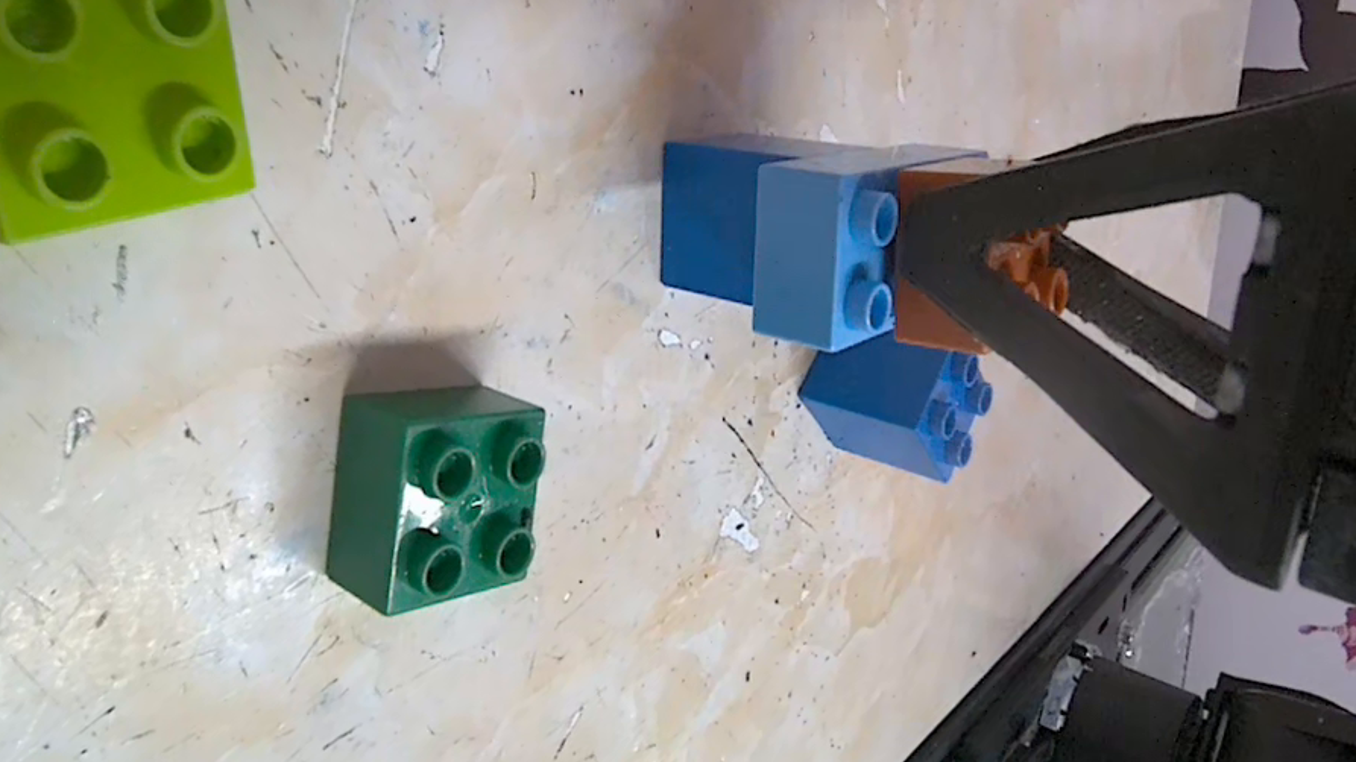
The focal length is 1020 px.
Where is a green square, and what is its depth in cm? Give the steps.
Location: (436, 478)
Edge pixels: (332, 492), (534, 509)
Size in pixels = √((534 − 332)² + (509 − 492)²) = 203 px
Actual size ≈ 3.6 cm
Distance from the camera = focal length × actual size / size in pixels = 1020 × 3.6 / 203 = 18.1 cm
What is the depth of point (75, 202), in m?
0.12
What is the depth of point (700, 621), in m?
0.28
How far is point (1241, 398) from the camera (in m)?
0.15
